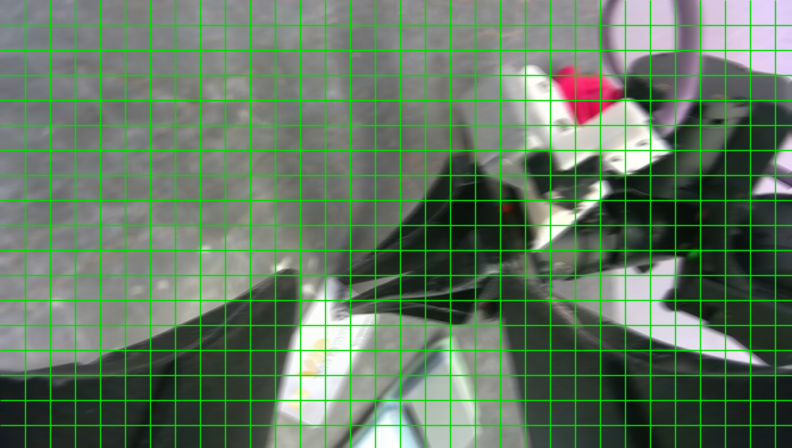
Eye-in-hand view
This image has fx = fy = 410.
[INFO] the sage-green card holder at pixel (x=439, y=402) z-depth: 12.9 inches
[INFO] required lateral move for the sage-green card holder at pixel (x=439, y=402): Right
